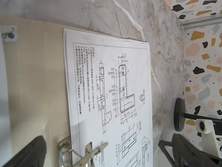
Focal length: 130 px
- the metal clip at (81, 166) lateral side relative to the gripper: Left.
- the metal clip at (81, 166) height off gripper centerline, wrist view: 74 millimetres down.
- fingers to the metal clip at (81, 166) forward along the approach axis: 27 millimetres.
